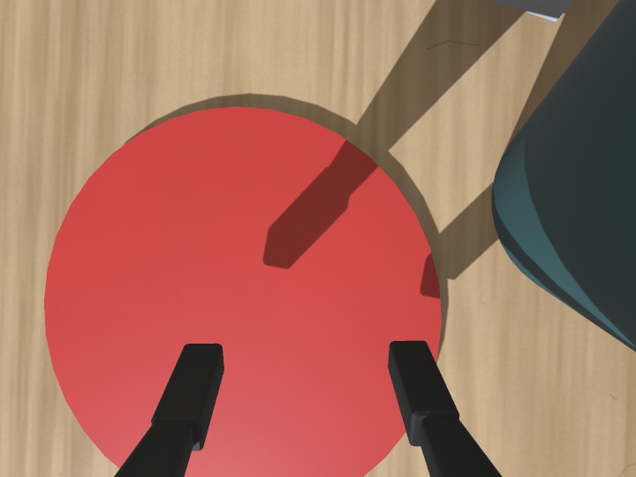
Question: Say the depth of the coaster at [248, 278]. Answer in metres.
Answer: I'd estimate 0.112 metres.

Question: Work out how far the surface at [16, 238] is from the camera's viewpoint. Answer in metres.
Answer: 0.124 metres from the camera.

Question: What distance is there between the surface at [174, 294] and the surface at [94, 473]? Answer in metres.
Answer: Best guess: 0.057 metres.

Question: Estimate the distance between the camera and the surface at [145, 430]. Answer in metres.
Answer: It's roughly 0.115 metres from the lens.

Question: For this image, determine the depth of the surface at [382, 9]. Answer in metres.
Answer: Estimated at 0.111 metres.

Question: Please give distance of the surface at [498, 140] from the coaster at [248, 278]. Answer in metres.
Answer: It comes to 0.071 metres.

Question: What's the distance to the surface at [174, 294] from the camera position? Answer in metres.
Answer: About 0.114 metres.

Question: How far is the surface at [370, 15] away from the surface at [145, 430]? Answer in metres.
Answer: 0.122 metres

